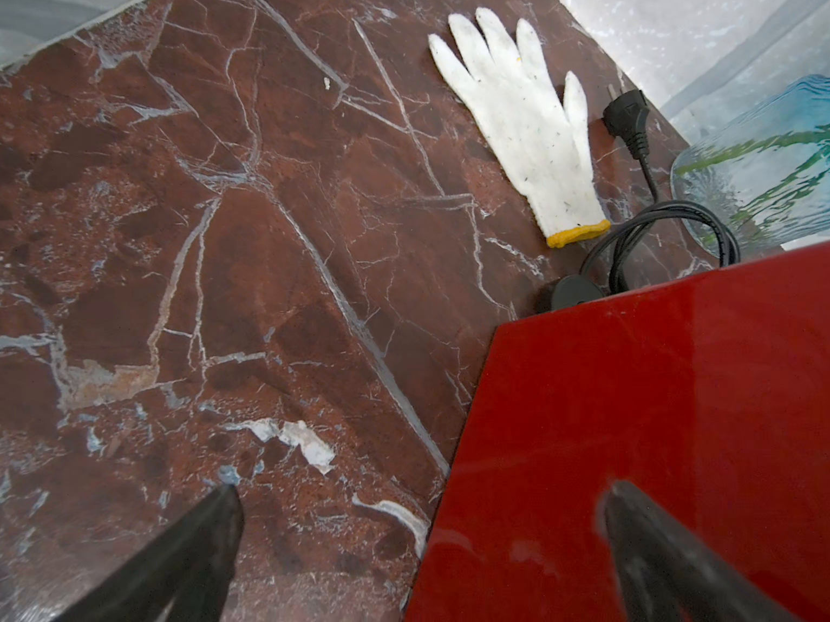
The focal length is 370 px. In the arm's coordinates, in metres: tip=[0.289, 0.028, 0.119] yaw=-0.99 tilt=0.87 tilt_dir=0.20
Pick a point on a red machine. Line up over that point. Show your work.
Red machine: at (747, 388)
Going straight down, the gripper lands at: (335, 463)
Error right in the picture ~ 0.102 m
Error up in the picture ~ 0.029 m
Picture right, in the arm's axes = (cos(yaw), sin(yaw)) = (cos(-0.99), sin(-0.99)) = (0.549, -0.836)
Picture up, in the arm's axes = (-sin(yaw), cos(yaw)) = (0.836, 0.549)
Move = error right * picture right + error up * picture up = 0.102 * (0.549, -0.836) + 0.029 * (0.836, 0.549) = (0.080, -0.069) m
Goal = tip + move = (0.289, 0.028) + (0.080, -0.069) = (0.369, -0.041) m
Distance to move = sqrt(0.080**2 + (-0.069)**2) = 0.106 m
Already lined up (within 0.02 m)? 0.106 >= 0.02, so no
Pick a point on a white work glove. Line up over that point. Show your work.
White work glove: at (534, 131)
Going straight down, the gripper lands at: (335, 463)
Error right in the picture ~ 0.146 m
Error up in the picture ~ 0.238 m
Picture right, in the arm's axes = (cos(yaw), sin(yaw)) = (cos(-0.99), sin(-0.99)) = (0.549, -0.836)
Picture up, in the arm's axes = (-sin(yaw), cos(yaw)) = (0.836, 0.549)
Move = error right * picture right + error up * picture up = 0.146 * (0.549, -0.836) + 0.238 * (0.836, 0.549) = (0.279, 0.009) m
Goal = tip + move = (0.289, 0.028) + (0.279, 0.009) = (0.568, 0.037) m
Distance to move = sqrt(0.279**2 + 0.009**2) = 0.279 m
Already lined up (within 0.02 m)? 0.279 >= 0.02, so no
